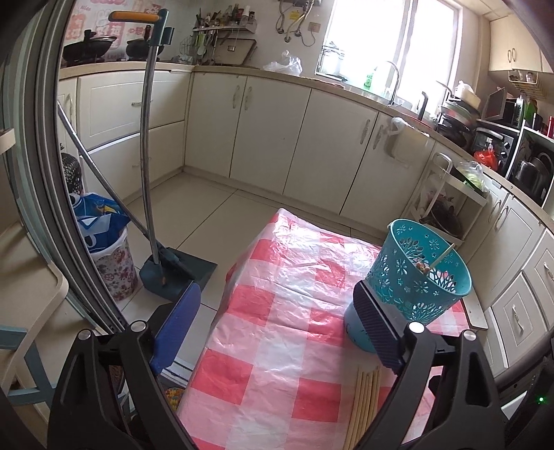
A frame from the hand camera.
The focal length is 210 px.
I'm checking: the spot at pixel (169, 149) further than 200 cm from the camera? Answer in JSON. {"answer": false}
